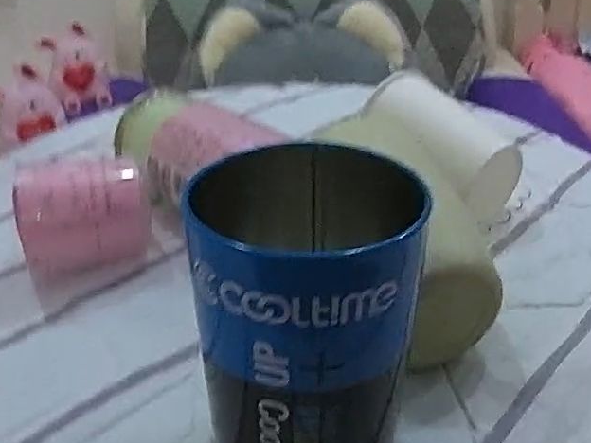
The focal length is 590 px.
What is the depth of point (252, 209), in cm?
17.9
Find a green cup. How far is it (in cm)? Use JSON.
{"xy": [454, 290], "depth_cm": 21.2}
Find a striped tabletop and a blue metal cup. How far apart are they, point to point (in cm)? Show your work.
Striped tabletop: at (586, 441), depth ≈ 19.7 cm
Blue metal cup: at (309, 327), depth ≈ 13.8 cm
Gap across the image ≈ 13.0 cm
Depth gap = 19.7 − 13.8 = 5.9 cm
Total distance = √(gap across the image² + depth gap²) = √(13.0² + 5.9²) = 14.3 cm
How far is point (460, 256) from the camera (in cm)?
20.9
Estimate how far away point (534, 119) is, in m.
0.791
